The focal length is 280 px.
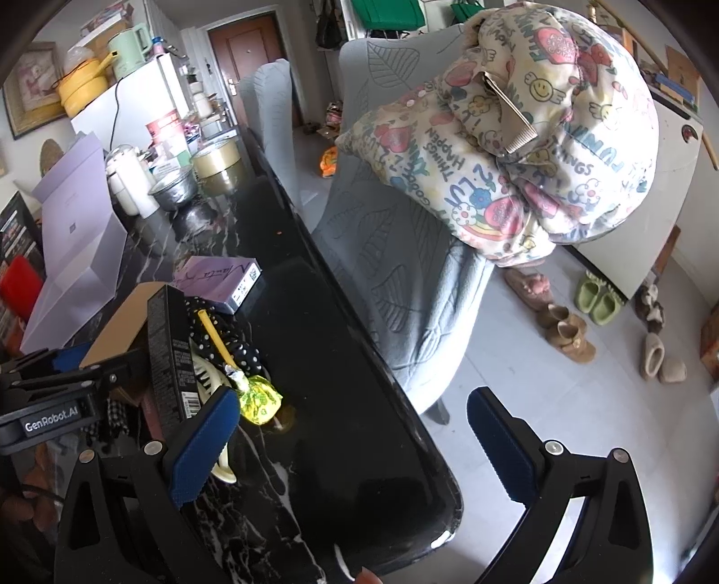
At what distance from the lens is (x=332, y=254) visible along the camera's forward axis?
526 millimetres

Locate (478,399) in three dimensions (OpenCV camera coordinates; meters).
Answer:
(0.048, 0.035, 0.094)

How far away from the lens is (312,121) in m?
2.90

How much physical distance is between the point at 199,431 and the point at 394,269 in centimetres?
32.6

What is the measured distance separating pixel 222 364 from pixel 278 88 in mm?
635

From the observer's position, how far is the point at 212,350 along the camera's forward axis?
0.16m

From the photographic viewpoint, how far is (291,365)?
0.560 feet

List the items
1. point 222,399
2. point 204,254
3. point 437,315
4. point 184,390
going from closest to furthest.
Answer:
point 222,399 < point 184,390 < point 204,254 < point 437,315

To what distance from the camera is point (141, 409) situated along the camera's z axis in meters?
0.16

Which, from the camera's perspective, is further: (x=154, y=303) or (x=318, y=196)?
(x=318, y=196)

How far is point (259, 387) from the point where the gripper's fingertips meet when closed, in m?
0.05

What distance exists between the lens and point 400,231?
352mm

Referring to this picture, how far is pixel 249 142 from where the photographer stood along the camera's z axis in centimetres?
57.9

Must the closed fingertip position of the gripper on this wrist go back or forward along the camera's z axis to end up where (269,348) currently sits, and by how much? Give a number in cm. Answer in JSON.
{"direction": "forward", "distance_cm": 5.2}

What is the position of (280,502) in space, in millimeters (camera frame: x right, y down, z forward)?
(-39, 104, 117)

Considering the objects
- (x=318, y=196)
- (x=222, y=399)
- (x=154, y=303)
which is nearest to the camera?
(x=222, y=399)

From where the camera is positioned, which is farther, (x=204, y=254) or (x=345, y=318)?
(x=204, y=254)

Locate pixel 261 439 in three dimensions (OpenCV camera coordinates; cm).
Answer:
(-5.3, 7.7, 14.2)

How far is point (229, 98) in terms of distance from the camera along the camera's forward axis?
2.59 m

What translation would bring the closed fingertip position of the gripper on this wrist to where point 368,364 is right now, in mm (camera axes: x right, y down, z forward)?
(8, -2, 35)

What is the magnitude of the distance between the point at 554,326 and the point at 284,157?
3.506 ft

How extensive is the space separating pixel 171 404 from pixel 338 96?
293.1cm

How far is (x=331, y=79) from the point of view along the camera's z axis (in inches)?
86.61

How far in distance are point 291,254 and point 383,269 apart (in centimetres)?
17.9

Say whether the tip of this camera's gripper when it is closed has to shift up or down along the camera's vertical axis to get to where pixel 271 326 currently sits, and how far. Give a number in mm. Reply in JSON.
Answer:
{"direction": "up", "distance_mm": 22}

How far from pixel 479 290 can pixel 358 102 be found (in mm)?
374

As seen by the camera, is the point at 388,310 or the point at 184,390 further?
the point at 388,310
